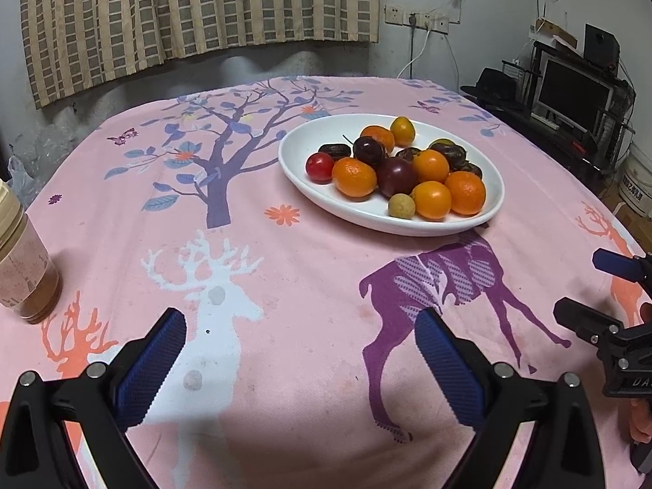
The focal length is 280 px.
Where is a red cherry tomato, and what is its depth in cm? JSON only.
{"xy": [320, 163], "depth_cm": 27.6}
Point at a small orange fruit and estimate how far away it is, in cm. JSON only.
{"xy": [468, 190], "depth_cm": 22.8}
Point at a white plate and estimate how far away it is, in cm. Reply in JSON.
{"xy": [304, 141], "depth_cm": 34.1}
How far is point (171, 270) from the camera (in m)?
0.216
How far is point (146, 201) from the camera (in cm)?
28.7
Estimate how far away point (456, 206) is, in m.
0.237
